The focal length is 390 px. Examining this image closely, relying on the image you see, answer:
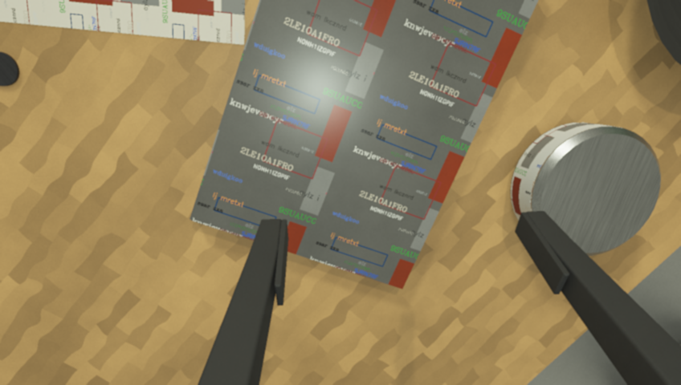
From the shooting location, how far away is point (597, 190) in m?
0.242

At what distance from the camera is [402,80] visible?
0.237m

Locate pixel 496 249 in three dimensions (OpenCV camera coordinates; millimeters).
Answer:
(114, 42, 286)

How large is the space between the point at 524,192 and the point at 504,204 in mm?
26

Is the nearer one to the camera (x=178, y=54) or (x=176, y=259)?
(x=178, y=54)

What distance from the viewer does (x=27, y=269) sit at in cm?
26.1

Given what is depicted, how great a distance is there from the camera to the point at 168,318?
279 millimetres

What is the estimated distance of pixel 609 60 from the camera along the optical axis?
0.256 meters

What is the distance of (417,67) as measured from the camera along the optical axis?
0.773 feet

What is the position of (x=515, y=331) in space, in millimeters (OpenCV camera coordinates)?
(137, 109, 306)

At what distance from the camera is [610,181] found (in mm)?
241

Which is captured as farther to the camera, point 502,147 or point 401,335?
point 401,335

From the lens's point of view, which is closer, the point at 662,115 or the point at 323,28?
the point at 323,28

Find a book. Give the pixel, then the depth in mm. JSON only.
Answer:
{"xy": [356, 123], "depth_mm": 241}

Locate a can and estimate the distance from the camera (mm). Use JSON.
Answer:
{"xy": [589, 183], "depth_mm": 240}

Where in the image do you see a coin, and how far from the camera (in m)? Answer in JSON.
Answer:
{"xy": [8, 70], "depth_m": 0.227}

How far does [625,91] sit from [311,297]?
258 mm

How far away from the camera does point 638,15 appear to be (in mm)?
250

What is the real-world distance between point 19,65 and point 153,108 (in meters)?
0.077

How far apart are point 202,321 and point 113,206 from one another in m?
0.100
